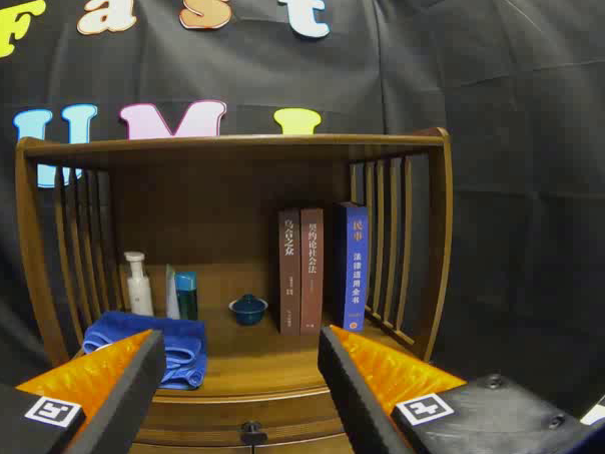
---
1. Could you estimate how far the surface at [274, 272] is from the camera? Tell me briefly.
Depth: 72.6cm.
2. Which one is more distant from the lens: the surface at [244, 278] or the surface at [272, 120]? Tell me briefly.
The surface at [272, 120], I'd say.
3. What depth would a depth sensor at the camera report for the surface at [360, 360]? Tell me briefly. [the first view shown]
12.2cm from the camera.
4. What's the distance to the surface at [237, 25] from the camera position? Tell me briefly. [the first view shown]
Around 93.8cm.
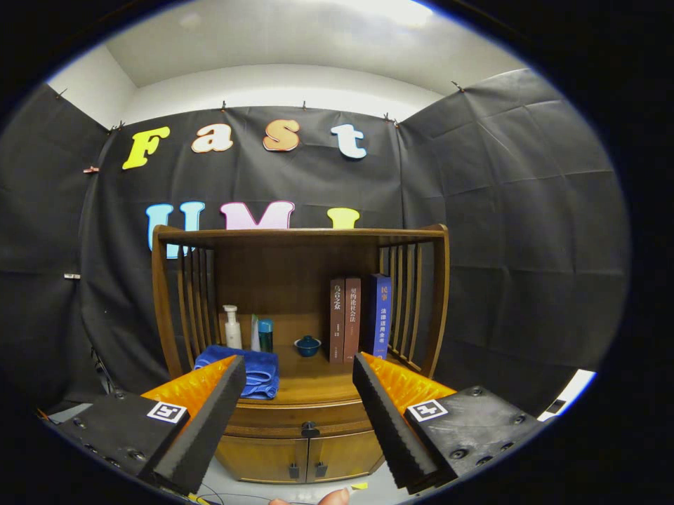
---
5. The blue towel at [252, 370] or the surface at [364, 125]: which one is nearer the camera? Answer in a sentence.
I'd say the blue towel at [252, 370].
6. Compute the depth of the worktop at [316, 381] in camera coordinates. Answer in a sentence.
It's 45.3cm away.
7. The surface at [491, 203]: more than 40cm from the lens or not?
yes
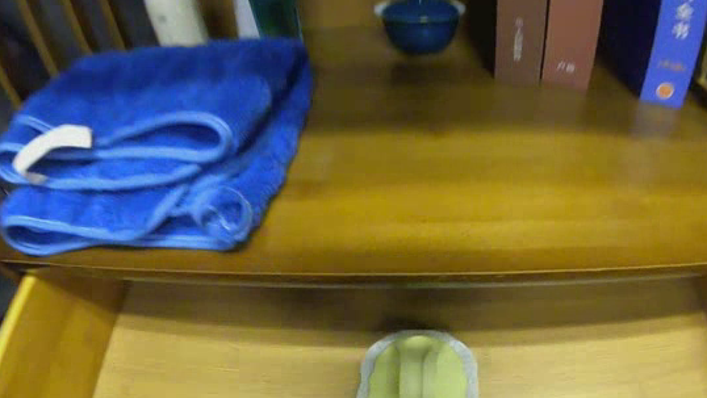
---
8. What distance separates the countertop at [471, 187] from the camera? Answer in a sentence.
The depth is 23.3cm.
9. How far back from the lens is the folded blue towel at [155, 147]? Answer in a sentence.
It's 21.6cm away.
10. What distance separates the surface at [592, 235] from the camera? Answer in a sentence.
I'd estimate 19.2cm.
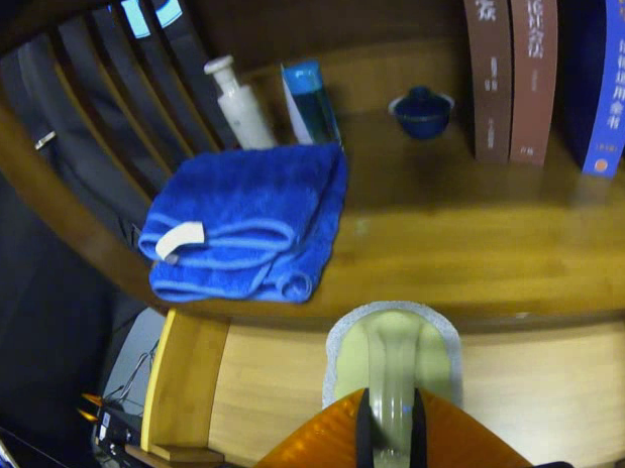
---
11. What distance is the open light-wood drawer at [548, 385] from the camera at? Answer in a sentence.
I'd estimate 22.3cm.
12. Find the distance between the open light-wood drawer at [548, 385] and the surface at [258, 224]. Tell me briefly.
Roughly 31.7cm.
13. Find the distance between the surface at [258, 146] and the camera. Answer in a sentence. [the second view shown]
I'd estimate 101.5cm.
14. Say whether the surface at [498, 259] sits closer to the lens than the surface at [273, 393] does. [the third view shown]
yes
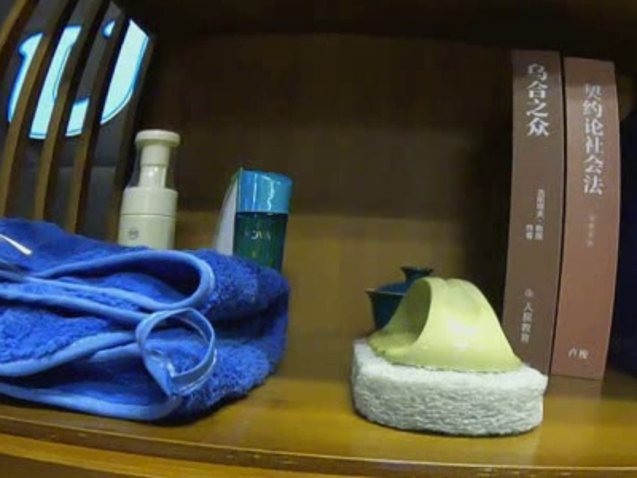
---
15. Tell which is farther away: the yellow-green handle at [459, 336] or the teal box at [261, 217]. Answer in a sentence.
The teal box is the farther one.
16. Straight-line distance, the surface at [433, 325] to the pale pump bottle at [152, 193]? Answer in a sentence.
They're about 28.5cm apart.
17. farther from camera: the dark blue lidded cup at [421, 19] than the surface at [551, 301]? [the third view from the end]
yes
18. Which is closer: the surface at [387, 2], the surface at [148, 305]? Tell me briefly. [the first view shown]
The surface at [148, 305], by the look of it.
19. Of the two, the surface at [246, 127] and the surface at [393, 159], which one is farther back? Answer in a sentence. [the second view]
The farther one is the surface at [393, 159].
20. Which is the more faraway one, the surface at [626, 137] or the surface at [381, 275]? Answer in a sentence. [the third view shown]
I'd go with the surface at [626, 137].
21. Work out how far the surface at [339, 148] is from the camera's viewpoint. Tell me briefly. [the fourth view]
Looks like 35.4cm.
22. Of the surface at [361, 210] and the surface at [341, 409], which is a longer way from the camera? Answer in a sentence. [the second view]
It's the surface at [361, 210].
